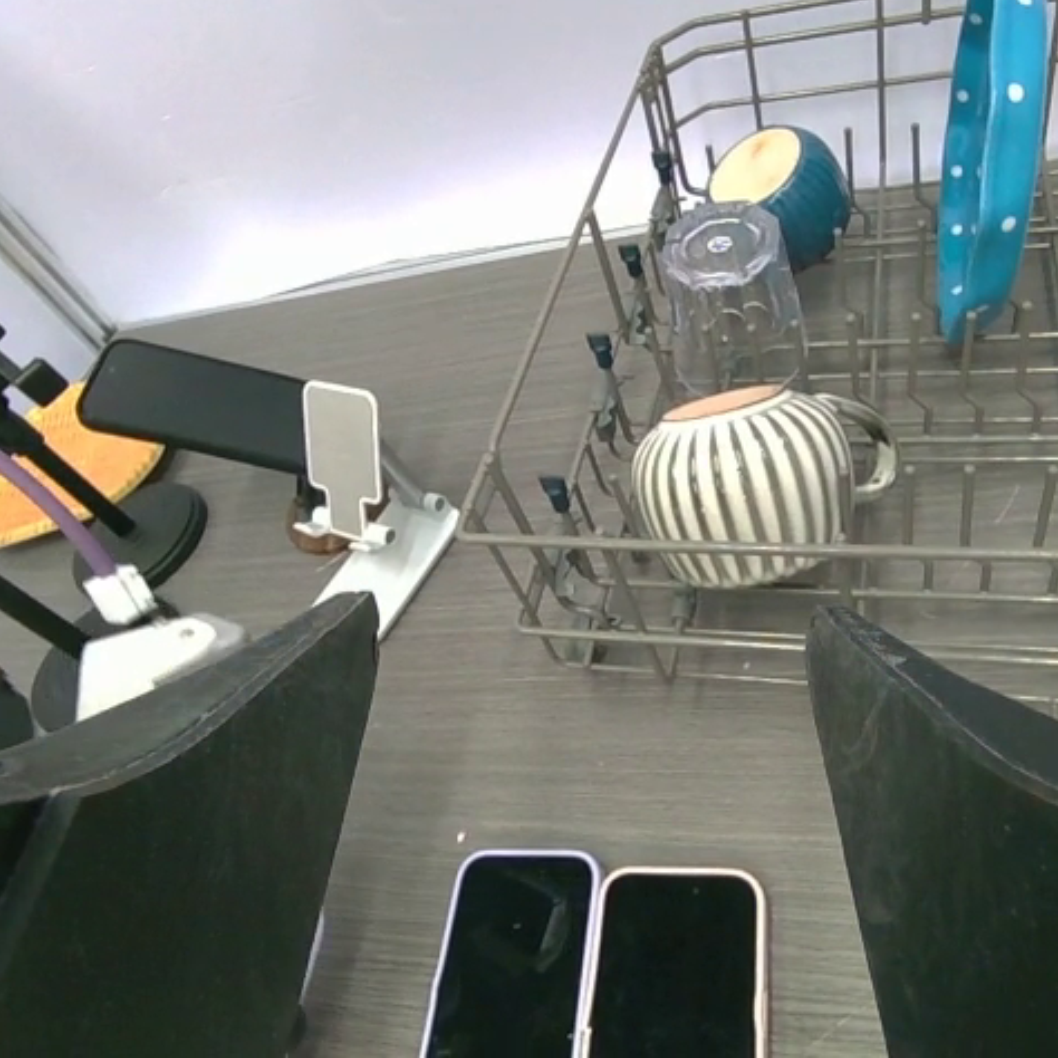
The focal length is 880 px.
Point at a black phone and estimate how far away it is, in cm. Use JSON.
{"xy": [681, 945], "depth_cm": 37.2}
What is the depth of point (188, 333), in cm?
88.8
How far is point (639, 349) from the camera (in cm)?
64.7
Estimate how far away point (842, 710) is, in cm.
12.7
